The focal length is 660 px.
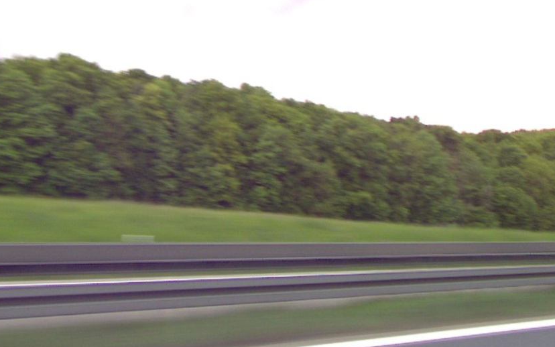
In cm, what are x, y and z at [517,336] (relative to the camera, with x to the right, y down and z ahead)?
(311, 210, 952)

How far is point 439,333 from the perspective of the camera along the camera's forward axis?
9.20m

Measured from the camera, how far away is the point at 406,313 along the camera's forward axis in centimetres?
1081

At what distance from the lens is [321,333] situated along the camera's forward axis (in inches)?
341

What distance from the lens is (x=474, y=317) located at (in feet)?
35.9

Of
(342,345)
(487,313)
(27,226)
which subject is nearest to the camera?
(342,345)

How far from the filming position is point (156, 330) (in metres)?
8.00

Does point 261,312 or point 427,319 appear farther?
point 427,319

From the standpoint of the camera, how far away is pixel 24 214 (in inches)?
1005

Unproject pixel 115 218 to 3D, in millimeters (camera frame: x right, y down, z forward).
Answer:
(-6881, 1803, 27554)

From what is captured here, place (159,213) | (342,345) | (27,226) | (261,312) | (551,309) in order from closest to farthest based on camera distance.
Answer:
(342,345), (261,312), (551,309), (27,226), (159,213)

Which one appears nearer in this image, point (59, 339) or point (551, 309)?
point (59, 339)

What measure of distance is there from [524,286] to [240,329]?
302 inches

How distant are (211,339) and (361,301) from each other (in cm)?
303

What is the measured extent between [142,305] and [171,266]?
3201mm

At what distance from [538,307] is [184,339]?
24.0 feet

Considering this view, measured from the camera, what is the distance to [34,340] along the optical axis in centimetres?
670

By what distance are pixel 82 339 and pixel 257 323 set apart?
7.78 feet

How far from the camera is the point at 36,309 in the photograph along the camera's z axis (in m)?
6.22

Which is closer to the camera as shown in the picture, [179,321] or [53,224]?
[179,321]

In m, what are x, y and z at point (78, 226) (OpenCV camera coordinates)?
(-7.94, 2.04, 25.58)

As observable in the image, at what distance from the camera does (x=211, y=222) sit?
3148 cm

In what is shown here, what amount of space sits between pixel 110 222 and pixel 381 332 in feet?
65.4
